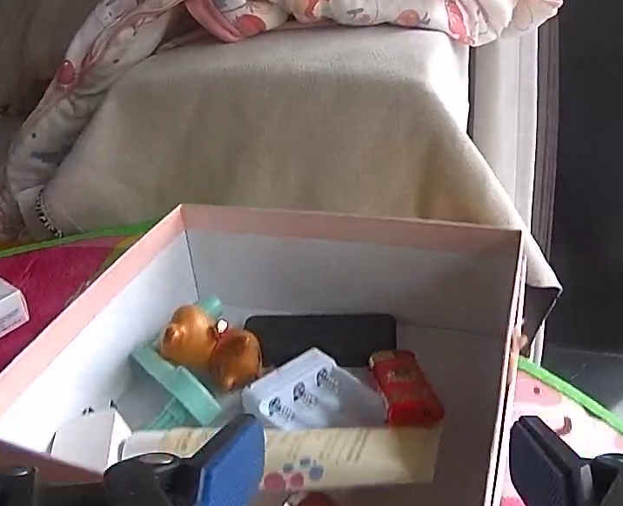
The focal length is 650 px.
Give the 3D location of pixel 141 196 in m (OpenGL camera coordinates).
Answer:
(-0.136, 0.045, -0.504)

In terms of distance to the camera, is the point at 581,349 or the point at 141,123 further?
the point at 581,349

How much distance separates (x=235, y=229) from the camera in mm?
365

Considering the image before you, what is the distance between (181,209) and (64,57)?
29.4 cm

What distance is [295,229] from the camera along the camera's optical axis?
0.354 metres

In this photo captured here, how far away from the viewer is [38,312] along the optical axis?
408 mm

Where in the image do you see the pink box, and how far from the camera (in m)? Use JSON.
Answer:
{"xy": [287, 230], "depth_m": 0.356}

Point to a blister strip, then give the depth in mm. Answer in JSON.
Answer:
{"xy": [309, 393], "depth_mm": 301}

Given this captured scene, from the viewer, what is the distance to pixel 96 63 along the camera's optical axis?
49.9 centimetres

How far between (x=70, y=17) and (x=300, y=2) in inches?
32.73

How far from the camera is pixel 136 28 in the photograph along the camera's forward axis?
481 millimetres

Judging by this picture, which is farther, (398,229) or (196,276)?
(196,276)

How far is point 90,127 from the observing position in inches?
18.75

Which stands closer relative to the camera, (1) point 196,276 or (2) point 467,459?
(2) point 467,459

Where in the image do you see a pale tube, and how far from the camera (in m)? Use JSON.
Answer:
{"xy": [287, 454], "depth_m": 0.236}

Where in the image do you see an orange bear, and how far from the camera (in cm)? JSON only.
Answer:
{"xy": [210, 353], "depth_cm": 31.4}

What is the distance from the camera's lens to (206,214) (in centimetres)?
36.7

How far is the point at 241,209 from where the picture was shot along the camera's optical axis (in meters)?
0.359

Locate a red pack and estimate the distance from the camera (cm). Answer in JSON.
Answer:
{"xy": [405, 383], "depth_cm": 28.1}

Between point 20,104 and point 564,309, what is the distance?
3.399 feet

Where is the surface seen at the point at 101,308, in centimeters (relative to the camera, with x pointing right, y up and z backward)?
(-10.3, -2.6, -30.6)

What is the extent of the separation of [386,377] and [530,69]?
0.547 m
